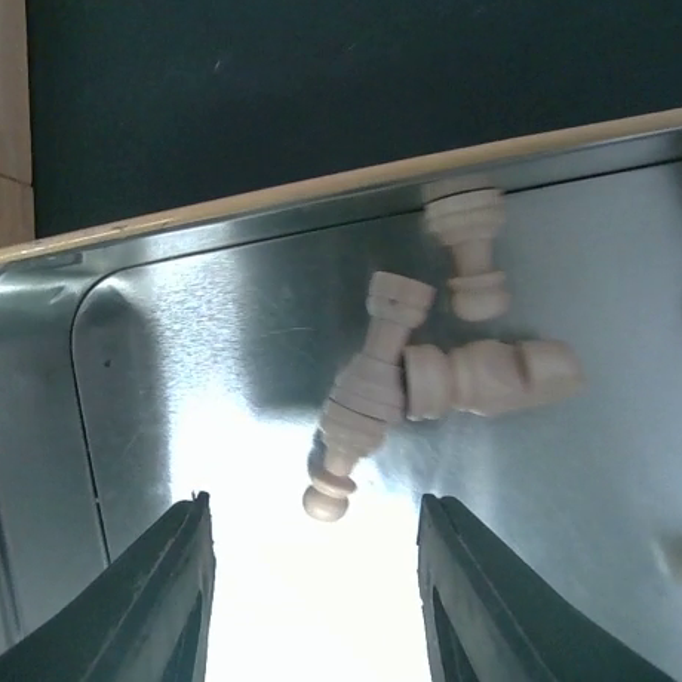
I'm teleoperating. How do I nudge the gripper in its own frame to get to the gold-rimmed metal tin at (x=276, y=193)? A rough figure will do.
0.01 m to the left / 0.05 m up / 0.02 m forward
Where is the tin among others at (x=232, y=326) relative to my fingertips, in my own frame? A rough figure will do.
0.02 m to the left / 0.01 m up / 0.06 m forward
